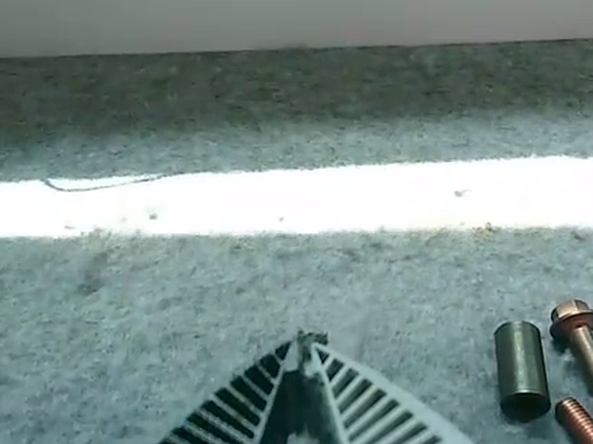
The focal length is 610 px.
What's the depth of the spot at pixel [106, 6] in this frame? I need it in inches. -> 16.8 in
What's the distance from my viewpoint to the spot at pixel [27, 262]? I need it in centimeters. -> 28.8 cm
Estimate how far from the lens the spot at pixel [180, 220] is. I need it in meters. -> 0.309 m
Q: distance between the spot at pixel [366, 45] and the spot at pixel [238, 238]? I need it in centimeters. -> 22.1 cm
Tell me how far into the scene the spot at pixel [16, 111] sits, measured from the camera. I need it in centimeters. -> 38.8 cm
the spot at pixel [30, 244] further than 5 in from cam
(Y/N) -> Y
